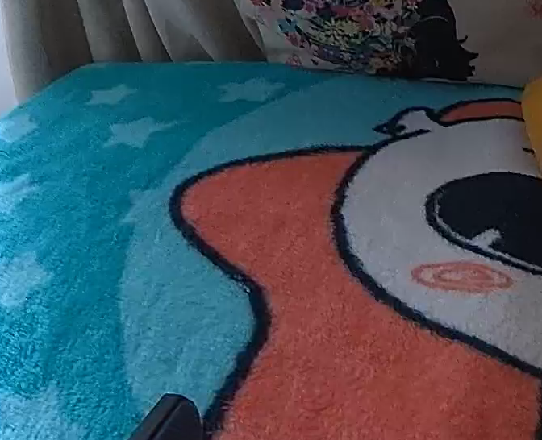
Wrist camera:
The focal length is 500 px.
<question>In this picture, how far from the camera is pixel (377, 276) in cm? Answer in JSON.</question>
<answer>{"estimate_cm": 25}</answer>
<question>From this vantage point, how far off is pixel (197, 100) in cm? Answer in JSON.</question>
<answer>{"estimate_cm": 43}</answer>
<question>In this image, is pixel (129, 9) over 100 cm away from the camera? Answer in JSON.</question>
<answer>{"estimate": false}</answer>
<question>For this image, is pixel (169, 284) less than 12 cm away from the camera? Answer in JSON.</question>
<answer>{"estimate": false}</answer>
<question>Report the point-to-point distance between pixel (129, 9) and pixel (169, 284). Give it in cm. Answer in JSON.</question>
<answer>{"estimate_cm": 41}</answer>
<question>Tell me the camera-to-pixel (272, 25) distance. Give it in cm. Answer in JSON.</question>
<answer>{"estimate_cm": 42}</answer>
